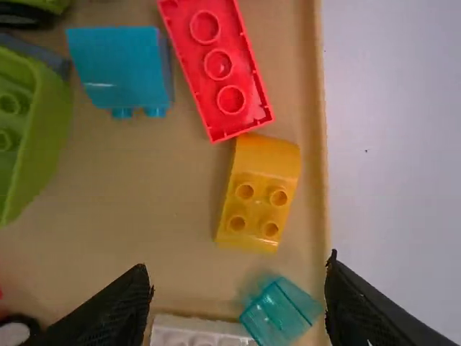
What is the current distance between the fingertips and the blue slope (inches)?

3.5

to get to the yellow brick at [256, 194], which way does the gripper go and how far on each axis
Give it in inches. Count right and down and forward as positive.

(+0.3, -0.3, +1.8)

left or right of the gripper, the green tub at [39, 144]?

left

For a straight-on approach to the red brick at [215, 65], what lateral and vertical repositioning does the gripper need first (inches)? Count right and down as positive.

(-0.4, -2.4)

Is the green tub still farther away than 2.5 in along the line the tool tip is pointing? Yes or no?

no

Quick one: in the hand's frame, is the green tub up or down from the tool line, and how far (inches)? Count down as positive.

-1.4

